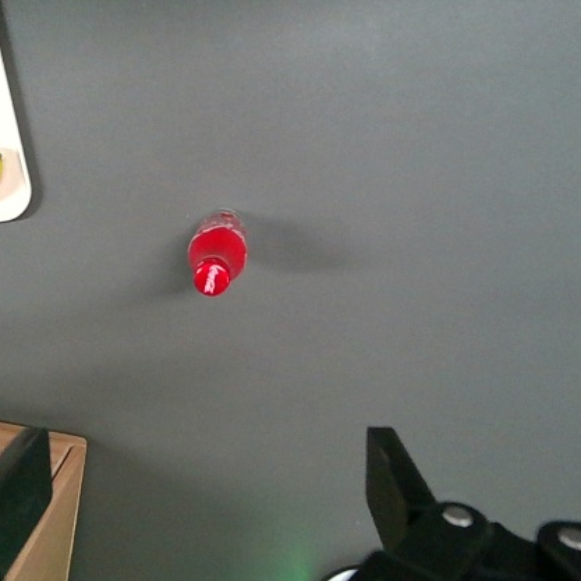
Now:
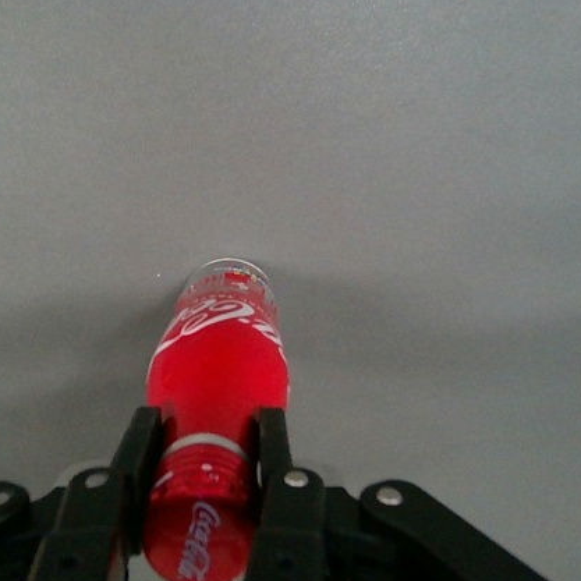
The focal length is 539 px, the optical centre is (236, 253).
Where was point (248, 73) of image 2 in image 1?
[233, 114]
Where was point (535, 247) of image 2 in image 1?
[380, 204]
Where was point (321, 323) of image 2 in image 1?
[270, 242]
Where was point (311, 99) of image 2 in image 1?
[264, 128]
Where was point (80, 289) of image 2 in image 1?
[146, 222]
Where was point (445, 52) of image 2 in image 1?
[331, 105]
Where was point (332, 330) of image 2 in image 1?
[275, 246]
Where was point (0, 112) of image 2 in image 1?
[109, 132]
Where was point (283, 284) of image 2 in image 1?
[250, 222]
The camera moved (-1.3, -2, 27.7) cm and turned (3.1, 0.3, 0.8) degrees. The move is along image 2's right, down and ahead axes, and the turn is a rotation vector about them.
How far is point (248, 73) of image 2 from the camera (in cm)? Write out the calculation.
In image 1: (233, 114)
Lens distortion: small
Without the rotation = (233, 114) rotated by (-3.1, -0.3, -0.8) degrees = (229, 145)
Disparity in y = 145 - 73 = 72 px
Pixels from centre = 145 - 253 = -108 px
Depth = (focal length × move down - pixels from centre × move ahead) / disparity = (539 × (-2) - (-108) × 27.7) / 72 = (-1078 - (-2991.6)) / 72 = 1913.6 / 72 = 26.6 cm
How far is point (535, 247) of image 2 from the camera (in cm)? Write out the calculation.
In image 1: (380, 204)
Lens distortion: small
Without the rotation = (380, 204) rotated by (-3.1, -0.3, -0.8) degrees = (376, 231)
Disparity in x = 376 - 535 = -159 px
Pixels from centre = 376 - 236 = 140 px
Depth = (focal length × move right - pixels from centre × move ahead) / disparity = (539 × (-1.3) - 140 × 27.7) / (-159) = (-700.7 - 3878) / (-159) = -4578.7 / (-159) = 28.8 cm
